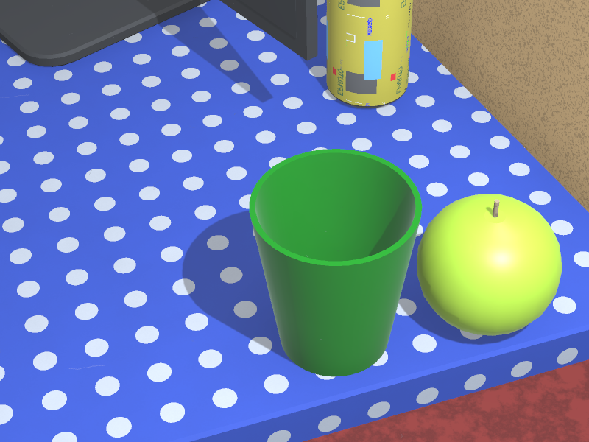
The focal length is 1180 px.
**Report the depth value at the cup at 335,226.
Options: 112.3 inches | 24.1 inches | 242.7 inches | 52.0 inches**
24.1 inches

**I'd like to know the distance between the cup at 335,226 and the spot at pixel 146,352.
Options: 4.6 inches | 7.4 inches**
4.6 inches

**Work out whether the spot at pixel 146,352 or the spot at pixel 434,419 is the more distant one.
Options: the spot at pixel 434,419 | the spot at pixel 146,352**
the spot at pixel 434,419

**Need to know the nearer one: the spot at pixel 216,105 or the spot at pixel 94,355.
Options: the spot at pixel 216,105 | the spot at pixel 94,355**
the spot at pixel 94,355

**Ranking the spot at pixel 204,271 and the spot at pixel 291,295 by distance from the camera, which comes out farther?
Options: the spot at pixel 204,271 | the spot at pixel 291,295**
the spot at pixel 204,271

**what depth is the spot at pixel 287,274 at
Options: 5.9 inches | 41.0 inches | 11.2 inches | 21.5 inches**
21.5 inches

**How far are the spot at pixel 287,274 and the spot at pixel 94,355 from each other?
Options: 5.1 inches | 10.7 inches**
5.1 inches

